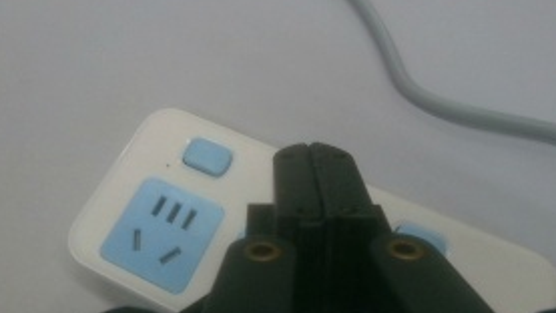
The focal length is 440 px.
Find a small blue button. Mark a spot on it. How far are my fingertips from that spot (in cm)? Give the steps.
Where the fingertips would meet: pixel (304, 175), depth ≈ 11.2 cm
Small blue button: pixel (205, 157), depth ≈ 16.8 cm
Ahead = object depth - fingertip depth = 16.8 - 11.2 = 5.6 cm
Right of the fingertips ≈ -3.4 cm
Down from the fingertips ≈ -0.4 cm
Total distance = sqrt(ahead^2 + right^2 + down^2) = sqrt(5.6^2 + (-3.4)^2 + (-0.4)^2) = 6.6 cm
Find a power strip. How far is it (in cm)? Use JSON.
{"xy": [167, 221], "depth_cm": 15.7}
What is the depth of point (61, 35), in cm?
23.5
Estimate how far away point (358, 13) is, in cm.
24.4
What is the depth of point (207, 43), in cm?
23.3
